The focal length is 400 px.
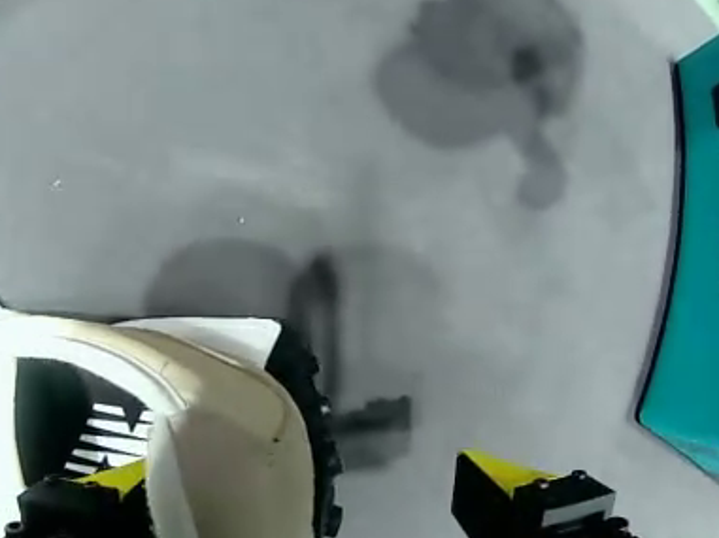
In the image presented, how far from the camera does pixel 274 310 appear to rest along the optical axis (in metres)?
0.165

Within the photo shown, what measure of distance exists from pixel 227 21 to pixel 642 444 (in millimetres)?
360

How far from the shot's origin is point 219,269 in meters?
0.163

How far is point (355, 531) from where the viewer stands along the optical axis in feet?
0.513

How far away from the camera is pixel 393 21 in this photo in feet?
0.668

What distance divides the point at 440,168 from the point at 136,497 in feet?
0.599

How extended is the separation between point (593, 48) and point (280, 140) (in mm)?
263

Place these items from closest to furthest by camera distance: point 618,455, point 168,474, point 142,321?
point 168,474 < point 142,321 < point 618,455

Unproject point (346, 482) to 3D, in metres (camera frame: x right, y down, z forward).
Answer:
(-0.004, 0.094, 0.159)

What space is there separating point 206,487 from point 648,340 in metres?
0.263

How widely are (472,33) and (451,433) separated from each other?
9.09 inches

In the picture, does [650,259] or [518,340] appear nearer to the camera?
[518,340]

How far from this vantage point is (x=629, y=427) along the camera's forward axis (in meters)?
0.197

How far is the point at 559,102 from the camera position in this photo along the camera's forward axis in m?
0.220

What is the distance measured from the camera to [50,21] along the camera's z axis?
16.2cm

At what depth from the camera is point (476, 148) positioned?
199 millimetres

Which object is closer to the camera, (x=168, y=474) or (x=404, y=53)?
(x=168, y=474)

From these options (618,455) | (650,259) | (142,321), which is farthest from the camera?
(650,259)

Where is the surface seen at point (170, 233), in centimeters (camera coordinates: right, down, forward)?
(-8.2, -1.7, 16.1)

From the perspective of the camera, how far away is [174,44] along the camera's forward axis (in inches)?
6.90

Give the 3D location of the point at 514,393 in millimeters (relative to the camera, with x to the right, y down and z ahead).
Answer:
(78, 59, 182)

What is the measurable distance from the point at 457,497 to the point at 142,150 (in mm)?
191

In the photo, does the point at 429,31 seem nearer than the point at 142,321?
No
